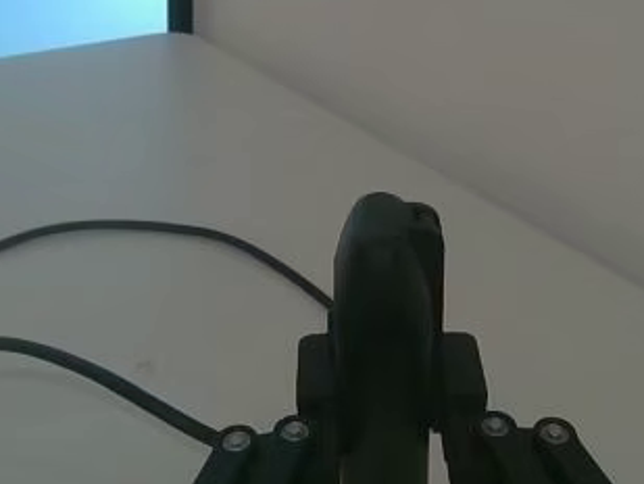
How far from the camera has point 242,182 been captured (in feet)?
1.625

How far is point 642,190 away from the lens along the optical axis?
1.452 feet

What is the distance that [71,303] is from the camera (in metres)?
0.379

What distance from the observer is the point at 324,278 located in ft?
1.356

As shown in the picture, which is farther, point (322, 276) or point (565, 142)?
point (565, 142)

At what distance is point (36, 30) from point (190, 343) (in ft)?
2.918

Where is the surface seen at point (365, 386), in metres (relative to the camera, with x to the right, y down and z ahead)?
(0.008, 0.027, 0.156)

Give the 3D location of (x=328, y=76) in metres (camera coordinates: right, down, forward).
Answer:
(0.005, -0.127, 0.622)

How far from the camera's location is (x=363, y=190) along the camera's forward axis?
0.499 metres

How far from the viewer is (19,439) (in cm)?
30.6

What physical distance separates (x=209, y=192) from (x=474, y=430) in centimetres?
34.6

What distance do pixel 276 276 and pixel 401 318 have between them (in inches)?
10.28

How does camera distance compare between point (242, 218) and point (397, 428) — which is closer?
point (397, 428)

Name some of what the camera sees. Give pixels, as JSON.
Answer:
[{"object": "cord", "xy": [103, 226]}]

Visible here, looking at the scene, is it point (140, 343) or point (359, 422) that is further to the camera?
point (140, 343)

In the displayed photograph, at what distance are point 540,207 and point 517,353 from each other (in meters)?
0.149

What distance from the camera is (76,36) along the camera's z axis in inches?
40.09

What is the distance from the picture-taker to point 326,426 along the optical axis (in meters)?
0.157
